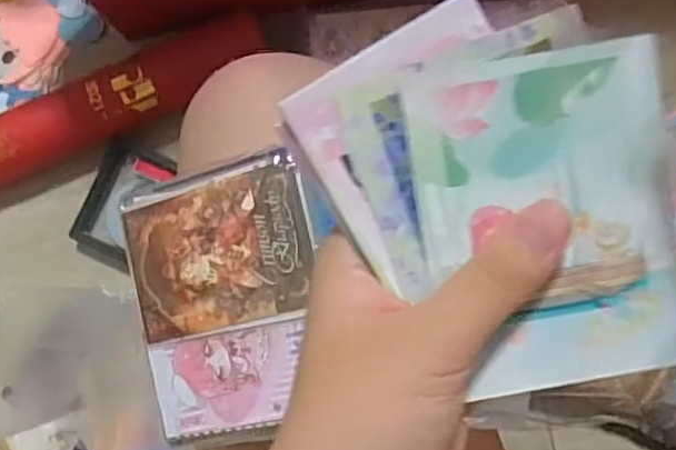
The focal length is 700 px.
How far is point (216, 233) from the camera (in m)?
0.337
